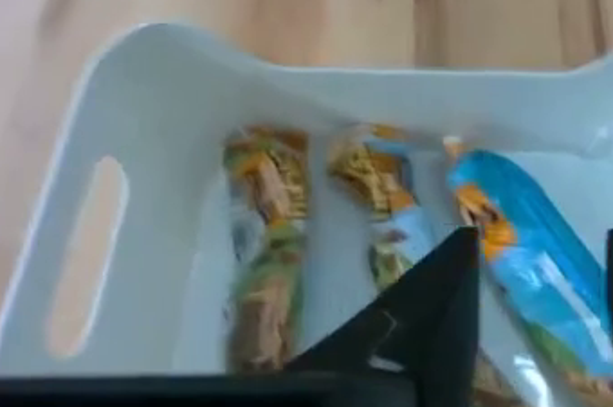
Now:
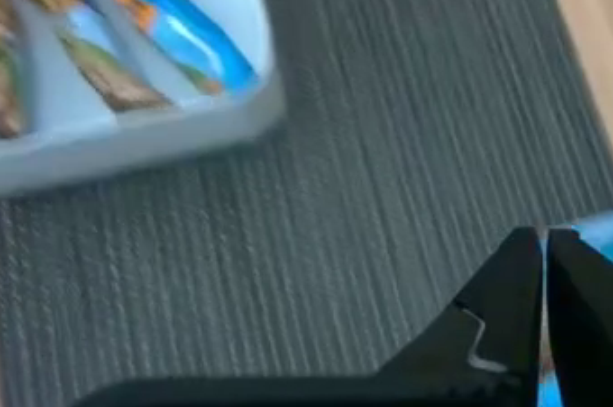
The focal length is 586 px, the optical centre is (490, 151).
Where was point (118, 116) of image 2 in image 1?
hidden
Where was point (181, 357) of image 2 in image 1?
out of view
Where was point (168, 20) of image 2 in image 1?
[536, 256]
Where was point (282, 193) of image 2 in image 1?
out of view
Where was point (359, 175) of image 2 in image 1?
out of view
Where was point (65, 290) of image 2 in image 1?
out of view
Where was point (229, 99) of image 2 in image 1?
out of view
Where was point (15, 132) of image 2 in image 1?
out of view
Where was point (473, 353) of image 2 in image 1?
on the gripper
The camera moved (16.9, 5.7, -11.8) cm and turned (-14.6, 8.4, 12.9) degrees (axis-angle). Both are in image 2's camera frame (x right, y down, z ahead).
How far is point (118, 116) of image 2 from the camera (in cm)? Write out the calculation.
Same point in image 1: hidden, so can't triangulate
Depth by eye ≈ 32.2 cm
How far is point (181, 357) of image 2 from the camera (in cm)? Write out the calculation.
Same point in image 1: out of view, so can't triangulate
Depth by eye ≈ 31.2 cm
